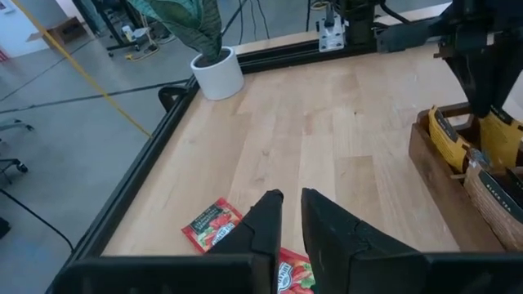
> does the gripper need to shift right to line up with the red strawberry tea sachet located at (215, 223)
No
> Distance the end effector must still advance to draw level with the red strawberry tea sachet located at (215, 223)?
Approximately 17.4 centimetres
